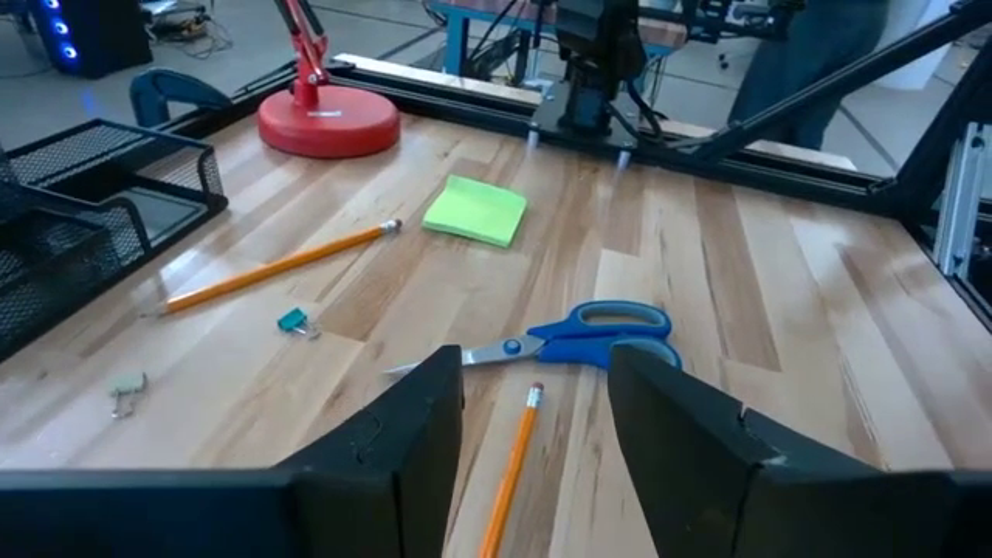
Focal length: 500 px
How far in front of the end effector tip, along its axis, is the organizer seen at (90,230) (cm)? 20.8 cm
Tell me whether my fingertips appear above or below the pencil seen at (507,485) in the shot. above
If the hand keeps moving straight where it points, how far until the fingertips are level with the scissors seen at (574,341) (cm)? 19.2 cm
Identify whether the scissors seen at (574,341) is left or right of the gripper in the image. right
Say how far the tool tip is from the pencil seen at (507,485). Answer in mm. 157 mm
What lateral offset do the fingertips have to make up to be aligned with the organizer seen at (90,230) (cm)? left 26.8 cm
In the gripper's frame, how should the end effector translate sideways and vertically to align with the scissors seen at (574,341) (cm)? right 3.7 cm, then down 8.9 cm
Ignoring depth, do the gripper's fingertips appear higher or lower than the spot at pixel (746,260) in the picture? lower
